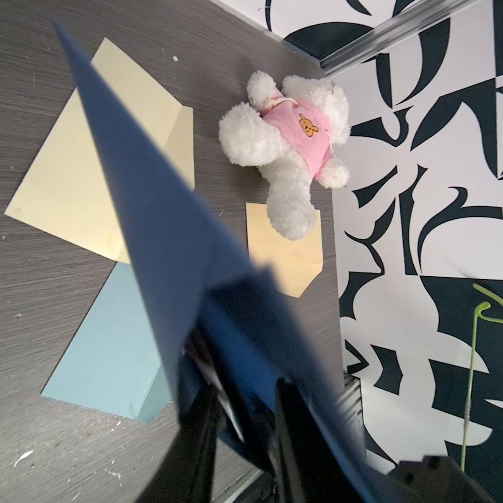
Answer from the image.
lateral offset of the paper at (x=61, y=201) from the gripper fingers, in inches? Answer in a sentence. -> The horizontal offset in the image from the tool tip to the paper at (x=61, y=201) is 7.4 in to the left.
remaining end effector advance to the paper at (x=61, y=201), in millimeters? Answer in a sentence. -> The fingertips would come level with the paper at (x=61, y=201) after a forward move of 215 mm.
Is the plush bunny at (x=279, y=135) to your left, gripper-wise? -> No.
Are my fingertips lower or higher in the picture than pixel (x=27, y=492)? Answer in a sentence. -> The fingertips are higher in the picture.
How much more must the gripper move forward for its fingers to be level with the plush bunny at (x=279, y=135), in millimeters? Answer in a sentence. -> To be level with the plush bunny at (x=279, y=135), the gripper must still advance 370 mm.
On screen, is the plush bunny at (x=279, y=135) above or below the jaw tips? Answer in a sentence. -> In the frame, the plush bunny at (x=279, y=135) is above the jaw tips.
